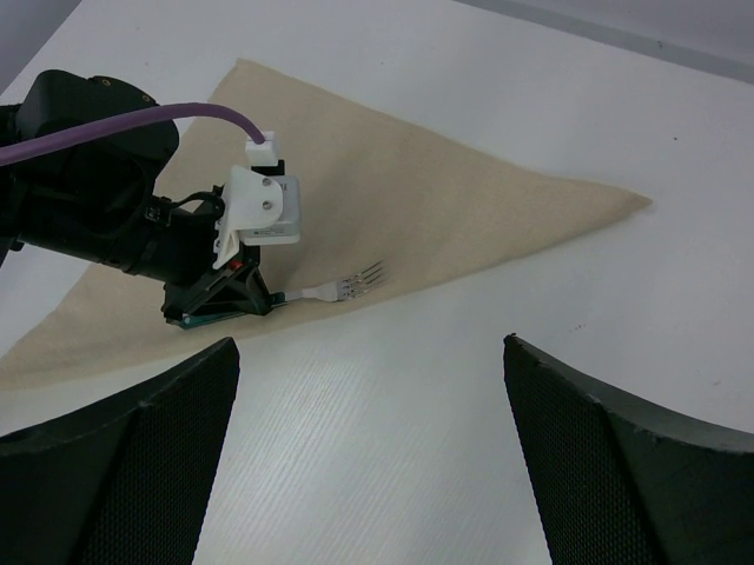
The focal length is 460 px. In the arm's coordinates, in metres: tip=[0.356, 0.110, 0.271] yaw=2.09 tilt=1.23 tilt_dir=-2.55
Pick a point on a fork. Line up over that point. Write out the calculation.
Fork: at (351, 287)
Going straight down, the gripper lands at: (435, 413)
Gap right in the picture ≈ -0.072 m
Gap up in the picture ≈ 0.117 m
Picture right, in the arm's axes = (cos(yaw), sin(yaw)) = (cos(2.09), sin(2.09)) = (-0.496, 0.868)
Picture up, in the arm's axes = (-sin(yaw), cos(yaw)) = (-0.868, -0.496)
Move = gap right * picture right + gap up * picture up = -0.072 * (-0.496, 0.868) + 0.117 * (-0.868, -0.496) = (-0.066, -0.121) m
Target = tip + move = (0.356, 0.110) + (-0.066, -0.121) = (0.290, -0.011) m
Length of the move = sqrt((-0.066)^2 + (-0.121)^2) = 0.138 m
Lined up already (within 0.02 m)? 0.138 >= 0.02, so no
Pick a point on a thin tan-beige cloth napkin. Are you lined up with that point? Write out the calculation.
Thin tan-beige cloth napkin: at (394, 193)
Going straight down, the gripper lands at: (435, 413)
Gap right in the picture ≈ -0.029 m
Gap up in the picture ≈ 0.213 m
Picture right, in the arm's axes = (cos(yaw), sin(yaw)) = (cos(2.09), sin(2.09)) = (-0.496, 0.868)
Picture up, in the arm's axes = (-sin(yaw), cos(yaw)) = (-0.868, -0.496)
Move = gap right * picture right + gap up * picture up = -0.029 * (-0.496, 0.868) + 0.213 * (-0.868, -0.496) = (-0.170, -0.131) m
Target = tip + move = (0.356, 0.110) + (-0.170, -0.131) = (0.186, -0.021) m
Length of the move = sqrt((-0.170)^2 + (-0.131)^2) = 0.215 m
Lined up (within 0.02 m)? 0.215 >= 0.02, so no
